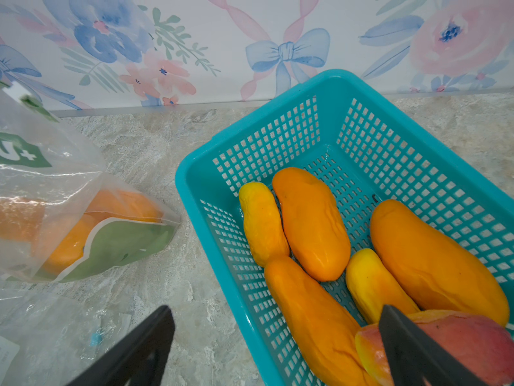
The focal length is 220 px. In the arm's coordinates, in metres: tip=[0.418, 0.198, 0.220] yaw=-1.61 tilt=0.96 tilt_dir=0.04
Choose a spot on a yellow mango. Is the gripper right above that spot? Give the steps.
Yellow mango: at (375, 290)
Where the gripper would land: (296, 316)
Offset right in the picture ~ 0.088 m
Offset up in the picture ~ 0.024 m
Picture right, in the arm's axes = (cos(yaw), sin(yaw)) = (cos(-1.61), sin(-1.61)) = (-0.039, -0.999)
Picture up, in the arm's axes = (-sin(yaw), cos(yaw)) = (0.999, -0.039)
Move = offset right * picture right + offset up * picture up = 0.088 * (-0.039, -0.999) + 0.024 * (0.999, -0.039) = (0.021, -0.089) m
Goal = tip + move = (0.418, 0.198) + (0.021, -0.089) = (0.439, 0.109) m
Distance to move = sqrt(0.021**2 + (-0.089)**2) = 0.091 m
Lined up (within 0.02 m)? 0.091 >= 0.02, so no
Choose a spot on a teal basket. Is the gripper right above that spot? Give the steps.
Teal basket: at (330, 129)
Where the gripper would land: (296, 316)
Offset right in the picture ~ 0.063 m
Offset up in the picture ~ 0.254 m
Picture right, in the arm's axes = (cos(yaw), sin(yaw)) = (cos(-1.61), sin(-1.61)) = (-0.039, -0.999)
Picture up, in the arm's axes = (-sin(yaw), cos(yaw)) = (0.999, -0.039)
Move = offset right * picture right + offset up * picture up = 0.063 * (-0.039, -0.999) + 0.254 * (0.999, -0.039) = (0.251, -0.073) m
Goal = tip + move = (0.418, 0.198) + (0.251, -0.073) = (0.669, 0.125) m
Distance to move = sqrt(0.251**2 + (-0.073)**2) = 0.261 m
Lined up (within 0.02 m)? 0.261 >= 0.02, so no
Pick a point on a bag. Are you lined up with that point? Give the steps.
Bag: at (71, 224)
Where the gripper would land: (296, 316)
Offset right in the picture ~ -0.194 m
Offset up in the picture ~ 0.067 m
Picture right, in the arm's axes = (cos(yaw), sin(yaw)) = (cos(-1.61), sin(-1.61)) = (-0.039, -0.999)
Picture up, in the arm's axes = (-sin(yaw), cos(yaw)) = (0.999, -0.039)
Move = offset right * picture right + offset up * picture up = -0.194 * (-0.039, -0.999) + 0.067 * (0.999, -0.039) = (0.074, 0.191) m
Goal = tip + move = (0.418, 0.198) + (0.074, 0.191) = (0.492, 0.389) m
Distance to move = sqrt(0.074**2 + 0.191**2) = 0.205 m
Lined up (within 0.02 m)? 0.205 >= 0.02, so no
